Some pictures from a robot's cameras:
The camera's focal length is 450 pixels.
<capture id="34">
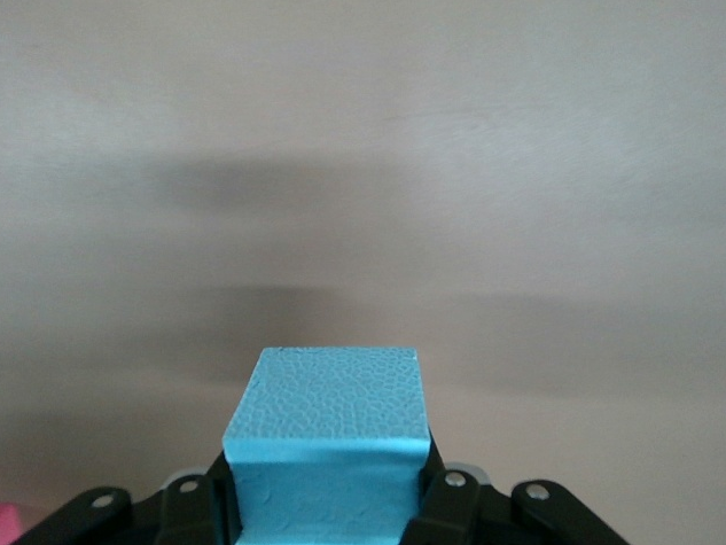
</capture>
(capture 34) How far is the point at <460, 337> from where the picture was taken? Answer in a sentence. The point at <460, 337> sits 29.7 centimetres from the camera.
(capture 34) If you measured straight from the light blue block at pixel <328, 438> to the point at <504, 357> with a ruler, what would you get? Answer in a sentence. The vector from the light blue block at pixel <328, 438> to the point at <504, 357> has a length of 20.7 centimetres.
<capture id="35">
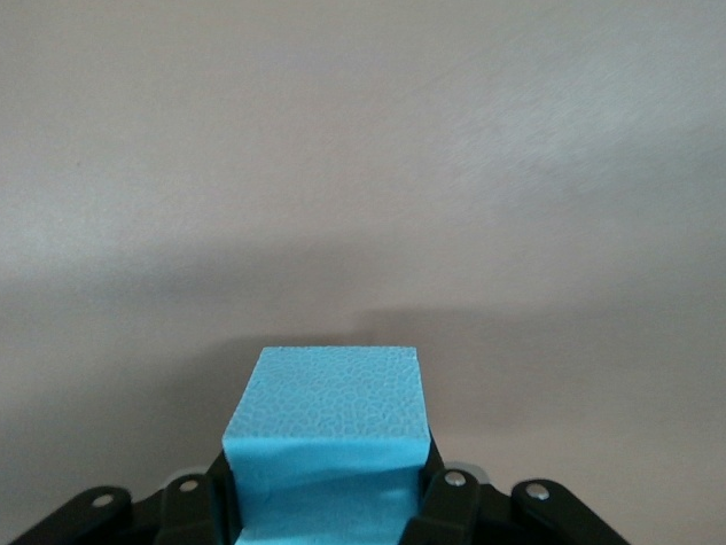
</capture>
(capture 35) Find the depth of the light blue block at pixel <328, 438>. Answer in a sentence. In camera coordinates, the light blue block at pixel <328, 438> has a depth of 11.6 centimetres.
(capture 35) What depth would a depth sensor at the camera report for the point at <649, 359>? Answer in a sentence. The z-distance from the camera to the point at <649, 359> is 22.8 centimetres.
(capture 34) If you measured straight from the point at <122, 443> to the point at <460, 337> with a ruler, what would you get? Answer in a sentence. Going straight from the point at <122, 443> to the point at <460, 337> covers 26.1 centimetres.
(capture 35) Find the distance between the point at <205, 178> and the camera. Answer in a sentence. Relative to the camera, the point at <205, 178> sits at a depth of 22.6 centimetres.
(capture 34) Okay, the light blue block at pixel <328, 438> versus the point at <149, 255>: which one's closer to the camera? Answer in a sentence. From the camera's viewpoint, the closer of the light blue block at pixel <328, 438> and the point at <149, 255> is the light blue block at pixel <328, 438>.
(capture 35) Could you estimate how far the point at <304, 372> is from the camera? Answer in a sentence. The distance from the camera to the point at <304, 372> comes out to 14.9 centimetres.
